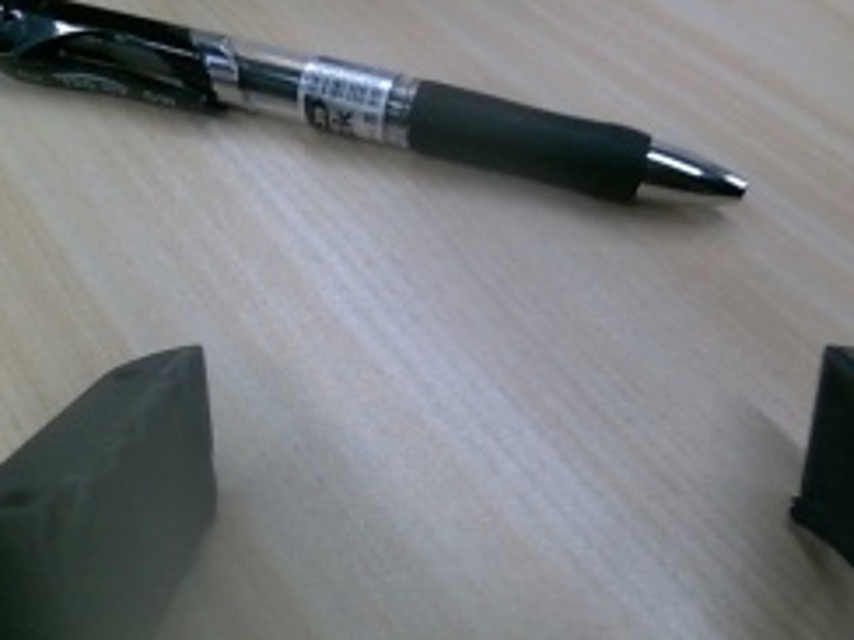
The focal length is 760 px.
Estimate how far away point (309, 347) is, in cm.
11.7
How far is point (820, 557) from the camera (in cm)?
10.2
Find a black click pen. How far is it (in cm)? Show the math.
Position in the image: (334, 92)
Endpoints: (333, 131), (348, 63)
Span in pixels = √((348 − 333)² + (131 − 63)²) = 70 px
Physical span ≈ 1.2 cm
Distance = focal length × physical span ÷ span in pixels = 760 × 1.2 ÷ 70 = 13.0 cm
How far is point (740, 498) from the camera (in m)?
0.105
